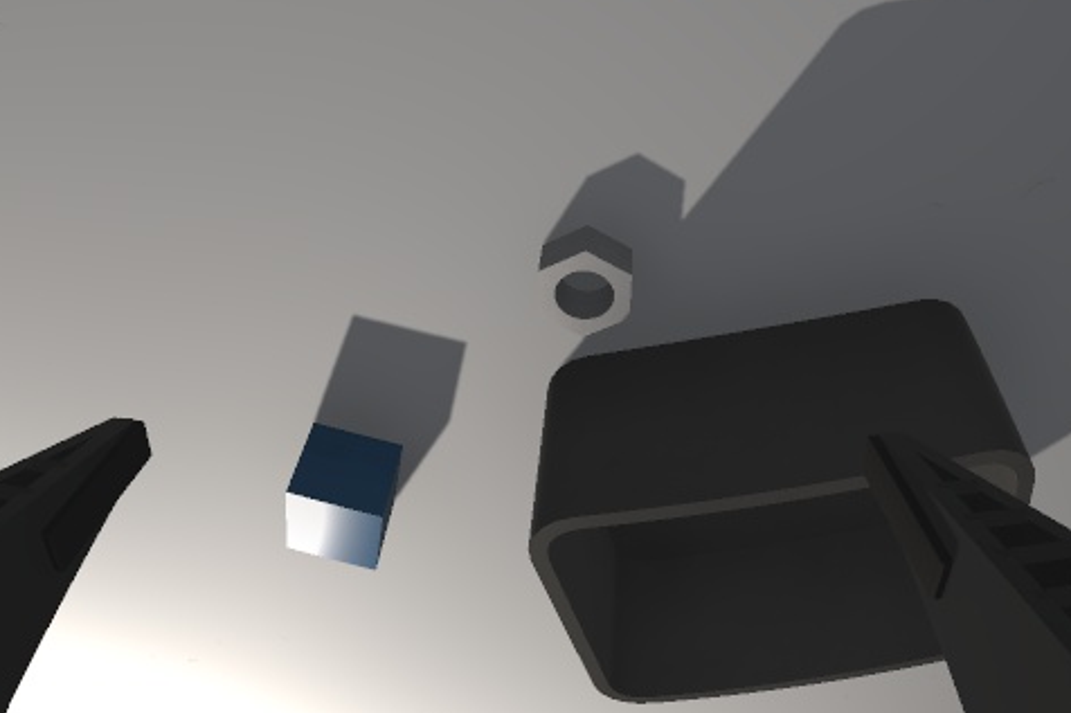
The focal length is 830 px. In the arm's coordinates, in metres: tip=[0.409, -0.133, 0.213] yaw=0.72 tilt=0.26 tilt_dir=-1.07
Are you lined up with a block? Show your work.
Block: at (343, 495)
Where the gripper would land: (560, 98)
Offset right in the image ≈ -0.071 m
Offset up in the image ≈ -0.131 m
Image right, in the arm's axes = (cos(yaw), sin(yaw)) = (cos(0.72), sin(0.72)) = (0.752, 0.659)
Image up, in the arm's axes = (-sin(yaw), cos(yaw)) = (-0.659, 0.752)
Move = offset right × image right + offset up × image up = -0.071 × (0.752, 0.659) + (-0.131) × (-0.659, 0.752) = (0.033, -0.145) m
New position = tip + move = (0.409, -0.133) + (0.033, -0.145) = (0.442, -0.278) m
Length of the move = √(0.033² + (-0.145)²) = 0.149 m
Lined up (within 0.02 m)? 0.149 ≥ 0.02, so no
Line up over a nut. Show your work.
Nut: at (586, 302)
Where the gripper would land: (560, 98)
Offset right in the image ≈ 0.008 m
Offset up in the image ≈ -0.061 m
Image right, in the arm's axes = (cos(yaw), sin(yaw)) = (cos(0.72), sin(0.72)) = (0.752, 0.659)
Image up, in the arm's axes = (-sin(yaw), cos(yaw)) = (-0.659, 0.752)
Move = offset right × image right + offset up × image up = 0.008 × (0.752, 0.659) + (-0.061) × (-0.659, 0.752) = (0.046, -0.041) m
New position = tip + move = (0.409, -0.133) + (0.046, -0.041) = (0.455, -0.174) m
Length of the move = √(0.046² + (-0.041)²) = 0.062 m
Lined up before the move (within 0.02 m)? 0.062 ≥ 0.02, so no
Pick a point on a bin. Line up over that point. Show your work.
Bin: at (743, 450)
Where the gripper would land: (560, 98)
Offset right in the image ≈ 0.052 m
Offset up in the image ≈ -0.075 m
Image right, in the arm's axes = (cos(yaw), sin(yaw)) = (cos(0.72), sin(0.72)) = (0.752, 0.659)
Image up, in the arm's axes = (-sin(yaw), cos(yaw)) = (-0.659, 0.752)
Move = offset right × image right + offset up × image up = 0.052 × (0.752, 0.659) + (-0.075) × (-0.659, 0.752) = (0.089, -0.022) m
New position = tip + move = (0.409, -0.133) + (0.089, -0.022) = (0.498, -0.155) m
Length of the move = √(0.089² + (-0.022)²) = 0.092 m
Lined up before the move (within 0.02 m)? 0.092 ≥ 0.02, so no
